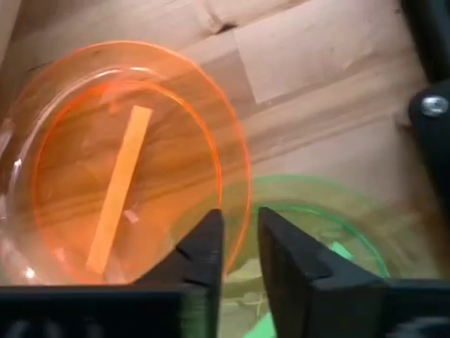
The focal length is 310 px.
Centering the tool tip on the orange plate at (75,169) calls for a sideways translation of 9.6 cm to the left.
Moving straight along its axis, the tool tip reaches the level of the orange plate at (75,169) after 8.2 cm.
